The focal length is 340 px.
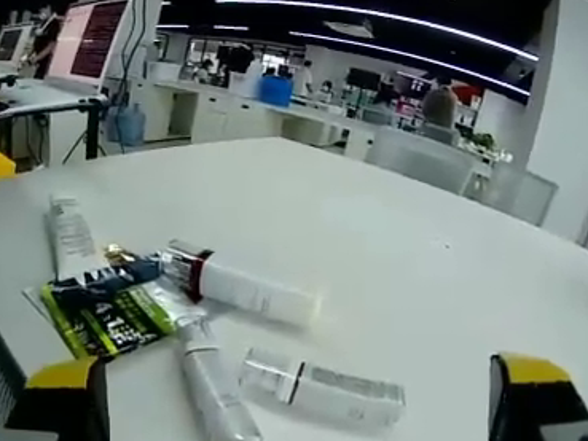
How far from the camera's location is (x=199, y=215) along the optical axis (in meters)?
0.493

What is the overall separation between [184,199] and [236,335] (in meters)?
0.313

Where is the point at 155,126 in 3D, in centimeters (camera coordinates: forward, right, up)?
(355.7, -160.8, 108.2)

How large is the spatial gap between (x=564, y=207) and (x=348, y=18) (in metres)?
4.494

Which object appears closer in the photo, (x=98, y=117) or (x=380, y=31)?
(x=98, y=117)

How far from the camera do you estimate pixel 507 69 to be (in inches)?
162.85

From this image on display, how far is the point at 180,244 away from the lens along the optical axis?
33.9 cm

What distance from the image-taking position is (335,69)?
5.253 m

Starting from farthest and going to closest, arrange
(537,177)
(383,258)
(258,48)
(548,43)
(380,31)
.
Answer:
(258,48), (380,31), (548,43), (537,177), (383,258)

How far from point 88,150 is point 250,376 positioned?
2.703 ft

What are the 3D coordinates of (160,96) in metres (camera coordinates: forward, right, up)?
(3.425, -1.526, 1.405)

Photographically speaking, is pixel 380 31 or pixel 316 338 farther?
pixel 380 31

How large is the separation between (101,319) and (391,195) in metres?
0.752

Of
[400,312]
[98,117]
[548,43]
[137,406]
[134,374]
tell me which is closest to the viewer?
[137,406]

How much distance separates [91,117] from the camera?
738mm

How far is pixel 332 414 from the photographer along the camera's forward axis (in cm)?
21.7

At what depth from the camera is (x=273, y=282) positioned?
306 millimetres

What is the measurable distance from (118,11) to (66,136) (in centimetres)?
153.6

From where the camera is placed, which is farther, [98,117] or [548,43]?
[548,43]

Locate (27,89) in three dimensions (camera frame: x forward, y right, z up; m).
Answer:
(0.579, -0.648, 0.312)

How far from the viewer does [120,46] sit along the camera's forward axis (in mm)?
3533

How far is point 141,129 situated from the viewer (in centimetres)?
336.7

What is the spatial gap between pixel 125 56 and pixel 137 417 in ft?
14.908
